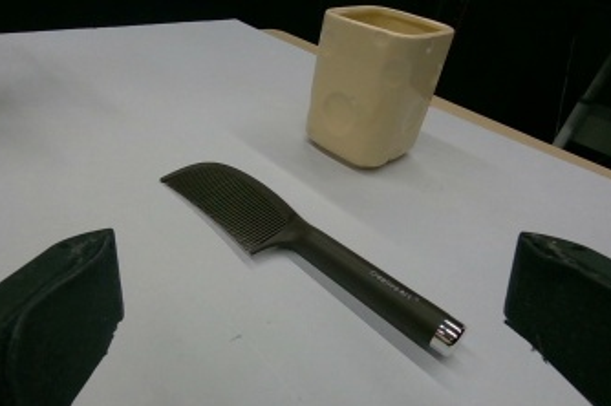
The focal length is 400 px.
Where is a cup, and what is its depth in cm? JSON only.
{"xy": [383, 46], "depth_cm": 26.9}
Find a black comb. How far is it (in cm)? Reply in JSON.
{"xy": [238, 202], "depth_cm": 26.9}
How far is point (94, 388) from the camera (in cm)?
16.9
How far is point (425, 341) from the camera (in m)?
0.20
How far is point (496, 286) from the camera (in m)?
0.24
